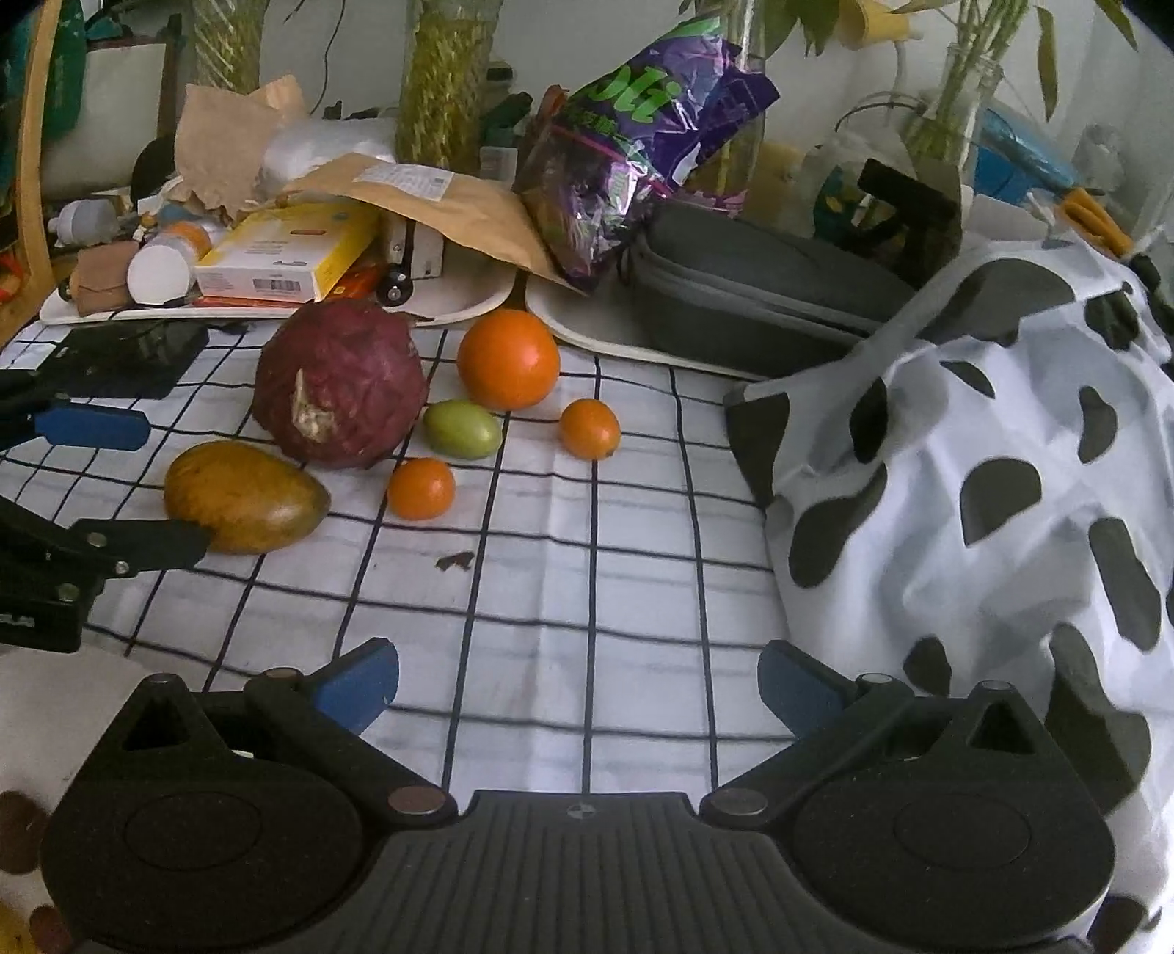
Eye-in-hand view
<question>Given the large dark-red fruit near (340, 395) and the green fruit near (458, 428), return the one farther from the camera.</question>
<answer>green fruit</answer>
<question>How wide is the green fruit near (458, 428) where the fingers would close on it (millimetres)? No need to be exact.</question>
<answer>35</answer>
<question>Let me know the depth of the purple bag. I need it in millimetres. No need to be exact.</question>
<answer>287</answer>
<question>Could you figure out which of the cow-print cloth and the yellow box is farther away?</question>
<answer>yellow box</answer>
